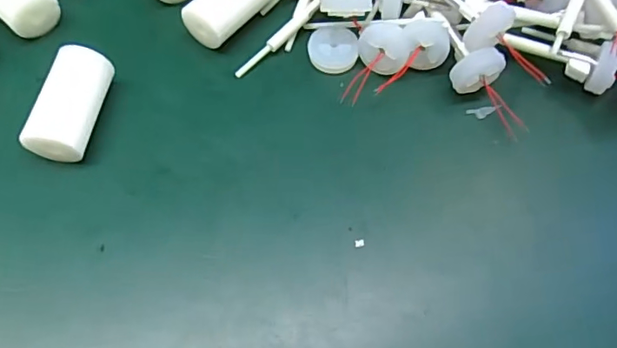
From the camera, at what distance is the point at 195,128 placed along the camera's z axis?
0.203m

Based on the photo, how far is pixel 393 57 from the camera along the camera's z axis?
210 mm

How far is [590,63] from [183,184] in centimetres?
16.6

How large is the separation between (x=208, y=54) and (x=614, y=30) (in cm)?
16.1

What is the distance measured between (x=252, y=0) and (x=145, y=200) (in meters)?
0.095

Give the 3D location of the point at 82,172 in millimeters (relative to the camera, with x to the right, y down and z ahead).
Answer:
(-83, 0, 193)

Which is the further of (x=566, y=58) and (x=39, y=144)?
(x=566, y=58)

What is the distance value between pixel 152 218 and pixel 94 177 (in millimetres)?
28

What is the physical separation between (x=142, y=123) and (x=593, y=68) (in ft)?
0.584

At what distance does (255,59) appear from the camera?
0.219 metres

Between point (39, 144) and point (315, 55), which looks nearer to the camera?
point (39, 144)

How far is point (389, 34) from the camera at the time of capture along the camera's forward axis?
8.20 inches

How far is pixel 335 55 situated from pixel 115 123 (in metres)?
0.092

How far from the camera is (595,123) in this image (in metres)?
0.215

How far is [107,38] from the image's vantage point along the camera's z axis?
223mm

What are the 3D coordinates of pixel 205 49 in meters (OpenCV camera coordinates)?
(-0.044, -0.053, 0.222)

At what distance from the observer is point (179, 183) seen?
0.192m

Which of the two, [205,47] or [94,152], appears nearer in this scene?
[94,152]

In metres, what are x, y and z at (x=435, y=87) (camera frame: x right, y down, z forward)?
(0.052, -0.035, 0.215)

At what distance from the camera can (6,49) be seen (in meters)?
0.218

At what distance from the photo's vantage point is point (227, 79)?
0.708 ft
